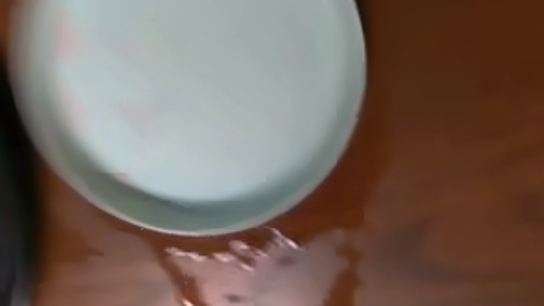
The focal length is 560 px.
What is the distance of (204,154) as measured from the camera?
32.3 cm

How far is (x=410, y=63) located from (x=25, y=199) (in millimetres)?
241

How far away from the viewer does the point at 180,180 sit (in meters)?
0.326

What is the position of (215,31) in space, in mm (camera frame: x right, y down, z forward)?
(-32, -67, 312)

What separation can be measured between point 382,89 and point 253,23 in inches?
3.17

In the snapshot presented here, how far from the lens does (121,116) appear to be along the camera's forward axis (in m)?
0.324

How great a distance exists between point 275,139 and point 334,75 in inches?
1.91

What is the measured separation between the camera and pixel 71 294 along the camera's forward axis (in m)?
0.346

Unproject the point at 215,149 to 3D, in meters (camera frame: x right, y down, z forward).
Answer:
(-0.033, -0.002, 0.322)

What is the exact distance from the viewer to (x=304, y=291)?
1.097 feet

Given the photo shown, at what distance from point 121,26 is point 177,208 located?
108 millimetres

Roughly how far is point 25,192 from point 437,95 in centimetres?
25.0

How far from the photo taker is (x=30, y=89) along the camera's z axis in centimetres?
31.5

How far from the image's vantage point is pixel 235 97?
0.318m

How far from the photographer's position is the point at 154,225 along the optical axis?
1.059 feet

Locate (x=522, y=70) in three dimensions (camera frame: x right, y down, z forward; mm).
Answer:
(135, -45, 307)

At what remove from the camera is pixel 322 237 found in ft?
1.079
